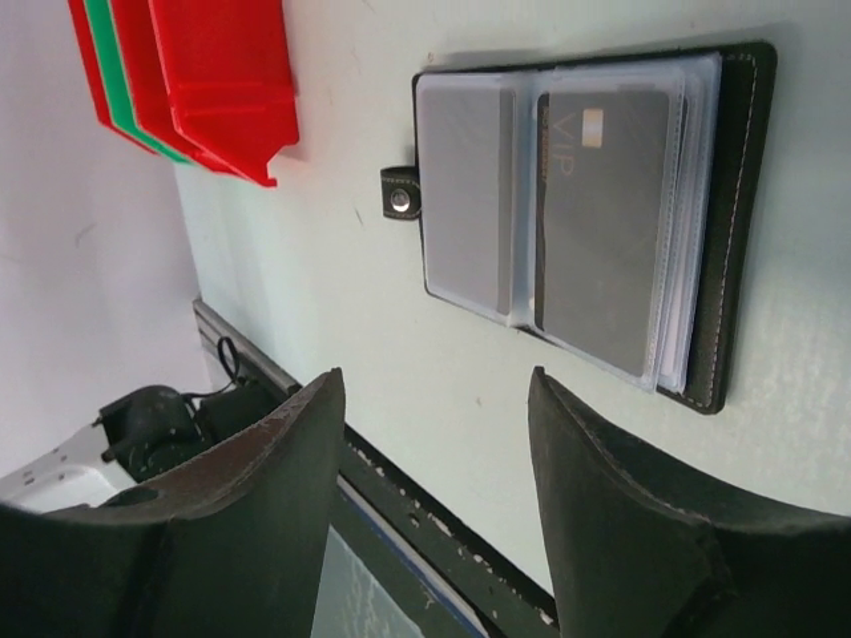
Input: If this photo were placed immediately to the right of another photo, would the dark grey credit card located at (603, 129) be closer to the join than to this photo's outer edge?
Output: no
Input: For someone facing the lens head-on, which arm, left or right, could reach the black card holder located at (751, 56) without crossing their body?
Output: left
